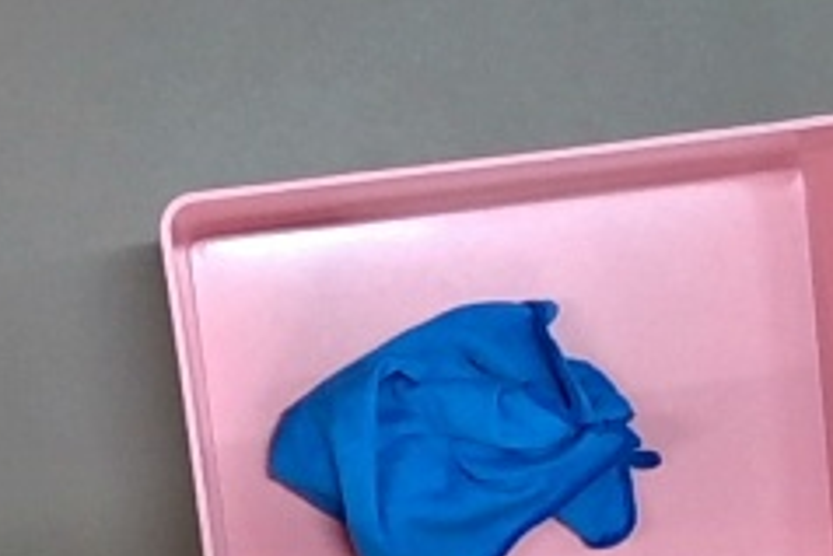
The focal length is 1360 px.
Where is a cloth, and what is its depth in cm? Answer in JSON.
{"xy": [470, 435], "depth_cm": 63.5}
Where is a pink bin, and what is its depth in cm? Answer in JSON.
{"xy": [740, 271], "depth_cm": 65.7}
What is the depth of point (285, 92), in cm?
64.4
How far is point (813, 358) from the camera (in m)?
0.663
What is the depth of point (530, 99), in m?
0.648
